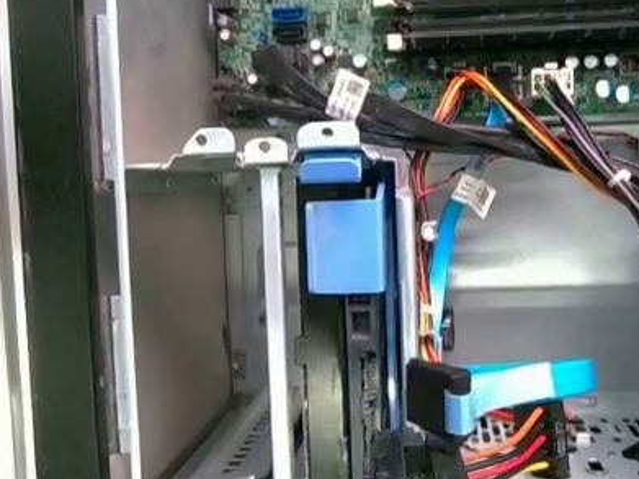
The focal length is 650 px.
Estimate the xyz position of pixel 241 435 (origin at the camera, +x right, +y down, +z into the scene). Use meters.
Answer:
(-0.032, 0.082, 0.280)

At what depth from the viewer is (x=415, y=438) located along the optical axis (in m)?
0.151

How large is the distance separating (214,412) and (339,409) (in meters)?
0.135

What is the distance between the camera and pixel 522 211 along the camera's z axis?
1.066ft

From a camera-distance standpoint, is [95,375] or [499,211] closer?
[95,375]

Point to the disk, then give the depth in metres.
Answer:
[324, 381], 0.193 metres

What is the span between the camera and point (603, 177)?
0.812 ft

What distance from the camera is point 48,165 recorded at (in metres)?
0.176

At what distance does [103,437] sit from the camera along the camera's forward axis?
18.5cm

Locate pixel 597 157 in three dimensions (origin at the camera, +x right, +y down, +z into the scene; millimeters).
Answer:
(110, -32, 247)

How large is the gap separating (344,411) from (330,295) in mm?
35

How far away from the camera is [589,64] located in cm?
28.6

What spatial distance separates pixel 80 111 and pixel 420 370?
0.362ft

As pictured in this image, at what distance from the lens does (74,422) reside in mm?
183

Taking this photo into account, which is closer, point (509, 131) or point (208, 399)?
point (509, 131)

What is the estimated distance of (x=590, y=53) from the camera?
0.956 ft

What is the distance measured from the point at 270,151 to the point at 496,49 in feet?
0.540

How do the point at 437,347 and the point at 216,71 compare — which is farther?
the point at 216,71

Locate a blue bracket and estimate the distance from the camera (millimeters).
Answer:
(344, 244), 182 millimeters
